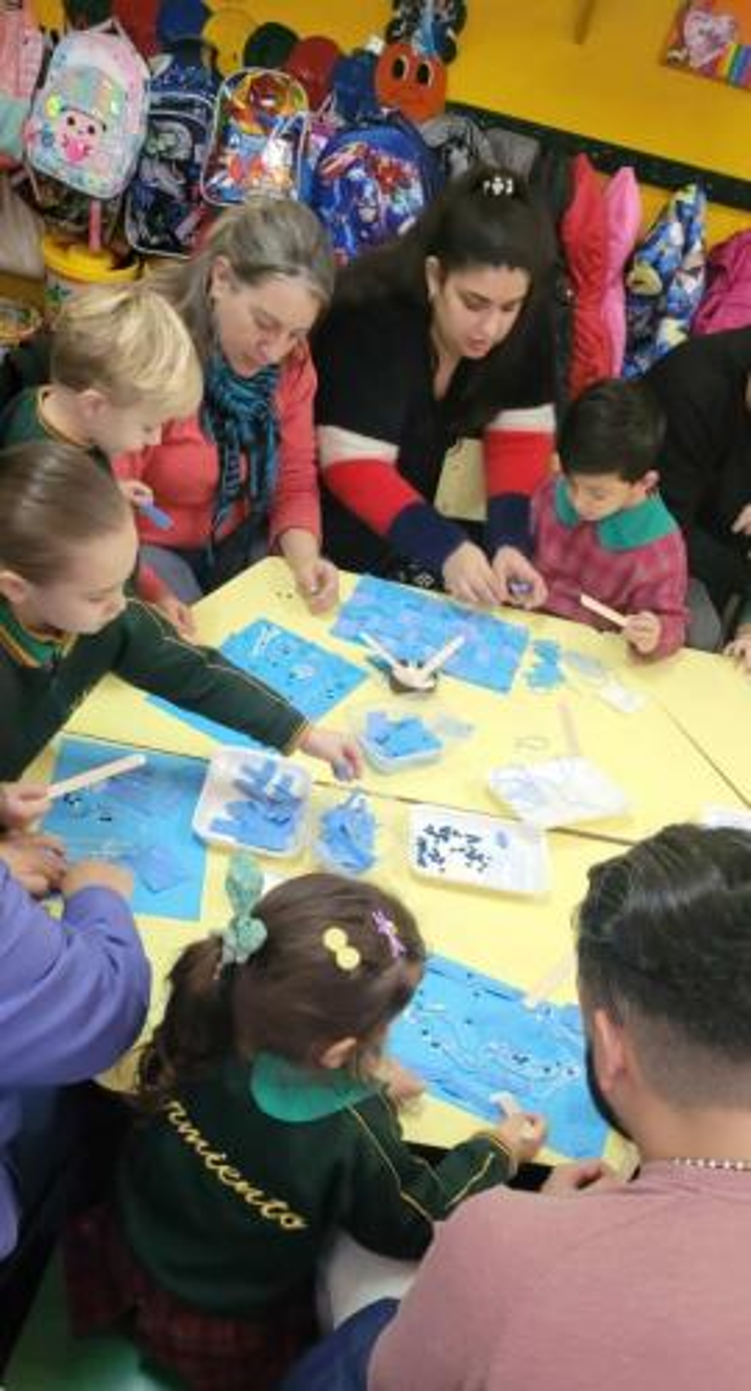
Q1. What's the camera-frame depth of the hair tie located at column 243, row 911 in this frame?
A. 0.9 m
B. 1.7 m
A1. B.

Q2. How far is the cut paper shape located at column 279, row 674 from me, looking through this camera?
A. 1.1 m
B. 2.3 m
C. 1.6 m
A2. B.

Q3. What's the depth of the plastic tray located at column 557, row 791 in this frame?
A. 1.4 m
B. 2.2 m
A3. B.

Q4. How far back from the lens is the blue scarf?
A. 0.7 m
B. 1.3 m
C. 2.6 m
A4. C.

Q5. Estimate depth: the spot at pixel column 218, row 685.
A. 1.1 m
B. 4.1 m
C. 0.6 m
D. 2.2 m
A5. D.

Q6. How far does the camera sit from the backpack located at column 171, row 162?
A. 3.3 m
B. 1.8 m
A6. A.

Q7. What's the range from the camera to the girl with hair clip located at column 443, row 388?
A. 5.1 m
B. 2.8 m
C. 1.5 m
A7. B.

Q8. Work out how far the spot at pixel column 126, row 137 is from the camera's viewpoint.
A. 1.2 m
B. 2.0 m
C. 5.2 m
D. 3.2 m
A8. D.

